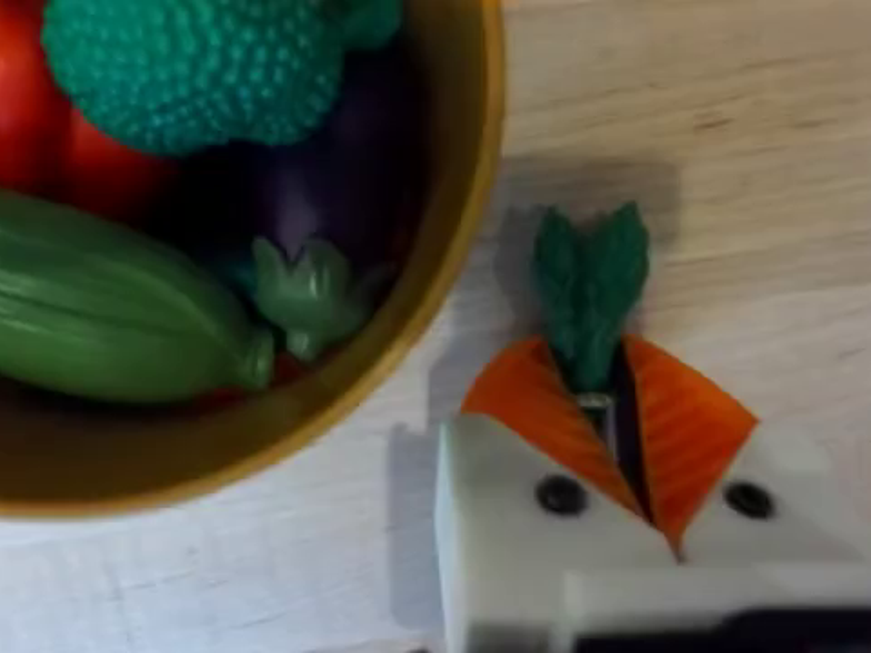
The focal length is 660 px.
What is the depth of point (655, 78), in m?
0.202
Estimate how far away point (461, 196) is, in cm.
10.9
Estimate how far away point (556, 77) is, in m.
0.200
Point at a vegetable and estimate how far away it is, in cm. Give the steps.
Position in the image: (6, 283)
Edge pixels: (23, 382), (86, 214)
Size in the image = sqrt((86 - 23)**2 + (382 - 214)**2) = 179 px
Real size ~ 3.5 cm
Distance from the camera = focal length * real size / size in the image = 660 * 3.5 / 179 = 12.9 cm
